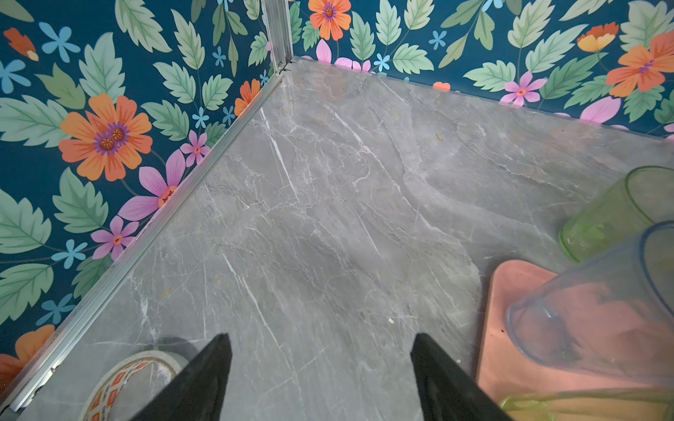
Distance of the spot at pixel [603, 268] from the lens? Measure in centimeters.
Depth: 14.3 cm.
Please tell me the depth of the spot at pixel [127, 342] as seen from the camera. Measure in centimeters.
It's roughly 24.6 cm from the lens.
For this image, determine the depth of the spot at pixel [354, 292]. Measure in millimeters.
Roughly 265 mm from the viewpoint.
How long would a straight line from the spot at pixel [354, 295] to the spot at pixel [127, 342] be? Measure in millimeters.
I'd say 243 mm.
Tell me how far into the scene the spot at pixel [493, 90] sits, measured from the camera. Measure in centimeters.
43.9 cm or so.
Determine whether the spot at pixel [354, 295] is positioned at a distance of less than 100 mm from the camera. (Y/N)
N
